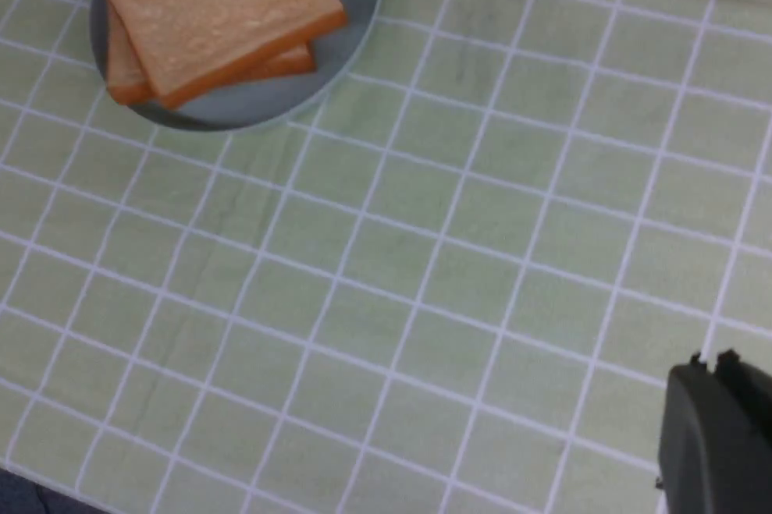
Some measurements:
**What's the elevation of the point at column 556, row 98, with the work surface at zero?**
0.0 cm

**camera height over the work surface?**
36.2 cm

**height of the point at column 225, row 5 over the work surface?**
3.8 cm

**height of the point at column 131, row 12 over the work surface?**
4.4 cm

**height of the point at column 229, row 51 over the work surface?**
3.9 cm

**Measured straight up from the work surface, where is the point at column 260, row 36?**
3.6 cm

